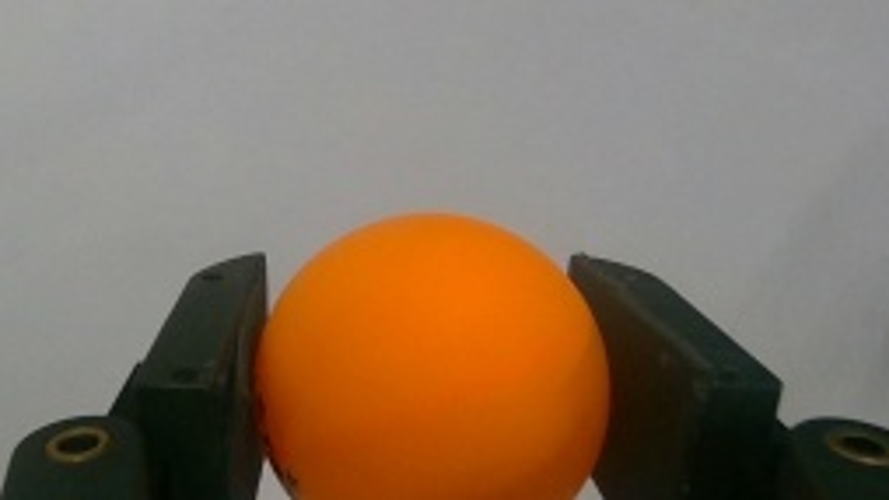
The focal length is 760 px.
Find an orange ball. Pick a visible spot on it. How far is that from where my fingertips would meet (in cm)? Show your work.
Where the fingertips would meet: pixel (407, 321), depth ≈ 11.2 cm
Orange ball: pixel (428, 351), depth ≈ 8.0 cm
Forward = object depth − fingertip depth = 8.0 − 11.2 = -3.2 cm
Right of the fingertips ≈ -0.1 cm
Down from the fingertips ≈ 0.3 cm
Total distance = √(forward² + right² + down²) = √((-3.2)² + (-0.1)² + 0.3²) = 3.2 cm
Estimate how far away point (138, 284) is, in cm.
22.4
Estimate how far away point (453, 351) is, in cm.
8.0
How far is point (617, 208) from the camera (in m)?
0.271
